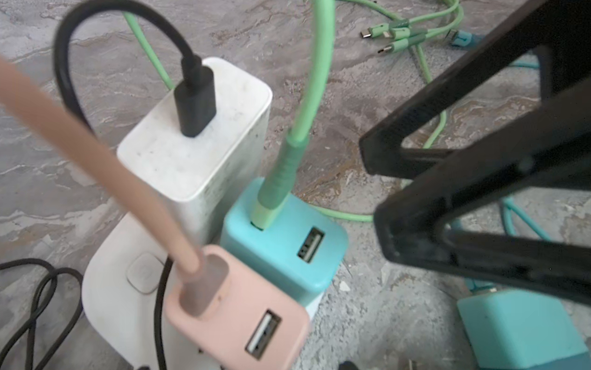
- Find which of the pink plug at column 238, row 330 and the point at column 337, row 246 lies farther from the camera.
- the point at column 337, row 246
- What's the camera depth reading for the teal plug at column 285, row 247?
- roughly 0.103 metres
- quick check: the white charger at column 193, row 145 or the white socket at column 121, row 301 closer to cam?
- the white charger
